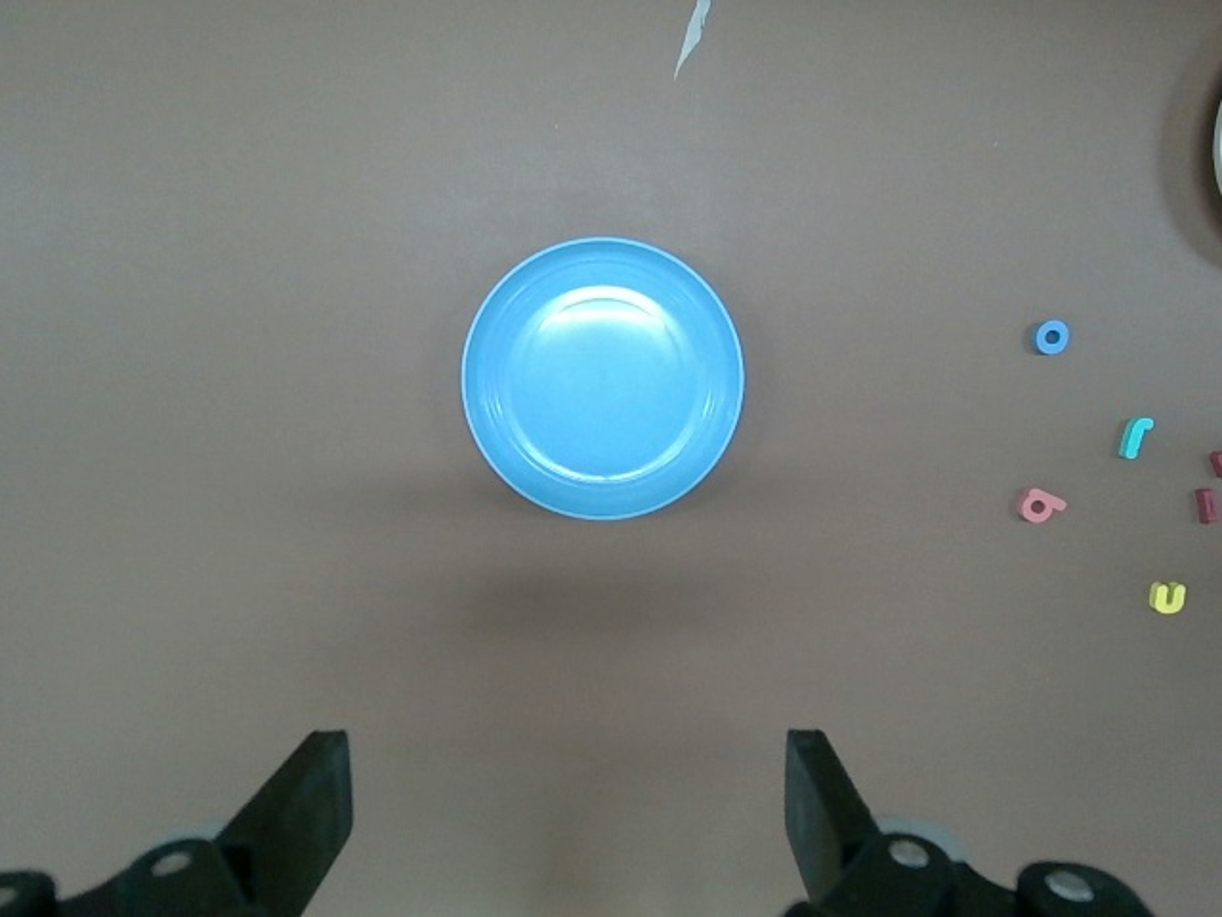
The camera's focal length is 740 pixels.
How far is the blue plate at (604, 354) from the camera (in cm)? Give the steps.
True size ≈ 19.8 cm
Edges: (463, 379), (743, 379)
Size in the image = 743 − 463 = 280 px
Distance from the camera = focal length × true size / size in the image = 740 × 19.8 / 280 = 52.3 cm
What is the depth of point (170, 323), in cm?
52.6
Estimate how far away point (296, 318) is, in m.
0.528
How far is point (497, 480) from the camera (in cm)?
55.4
